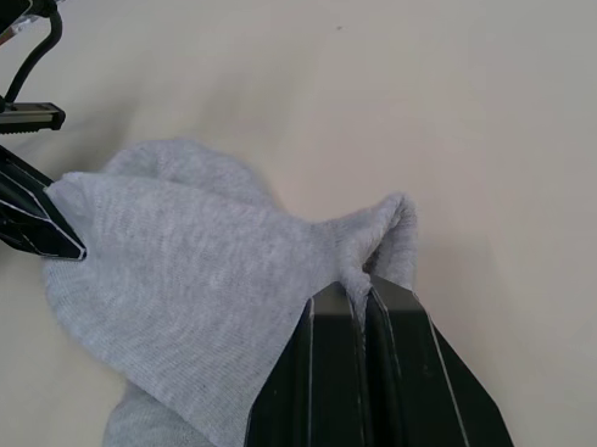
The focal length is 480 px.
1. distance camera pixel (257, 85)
26.3 cm
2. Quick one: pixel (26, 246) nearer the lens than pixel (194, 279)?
No
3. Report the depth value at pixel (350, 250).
10.6 cm
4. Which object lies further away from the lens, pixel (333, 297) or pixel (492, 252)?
Pixel (492, 252)
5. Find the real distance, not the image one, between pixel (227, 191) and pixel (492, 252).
10.5 cm
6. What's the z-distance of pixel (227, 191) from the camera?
19.2 cm
